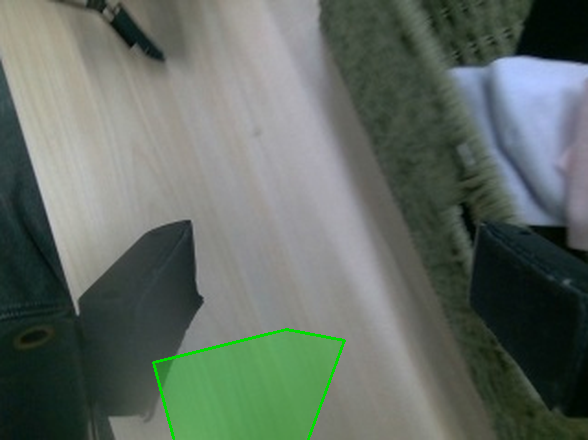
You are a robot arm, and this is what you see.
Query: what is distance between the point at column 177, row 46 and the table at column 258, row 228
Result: 0.138 meters.
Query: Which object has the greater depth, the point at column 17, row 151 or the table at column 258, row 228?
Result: The point at column 17, row 151.
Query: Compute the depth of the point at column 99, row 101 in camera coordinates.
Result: 0.273 meters.
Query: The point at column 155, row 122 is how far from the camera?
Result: 0.266 meters.
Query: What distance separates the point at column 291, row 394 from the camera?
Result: 0.234 meters.
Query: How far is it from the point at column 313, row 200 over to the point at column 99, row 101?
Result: 0.162 meters.
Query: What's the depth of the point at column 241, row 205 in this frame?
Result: 0.252 meters.
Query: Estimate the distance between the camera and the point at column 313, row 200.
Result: 0.246 meters.
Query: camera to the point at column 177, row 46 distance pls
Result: 0.272 meters.
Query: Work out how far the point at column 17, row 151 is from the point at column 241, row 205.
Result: 0.239 meters.
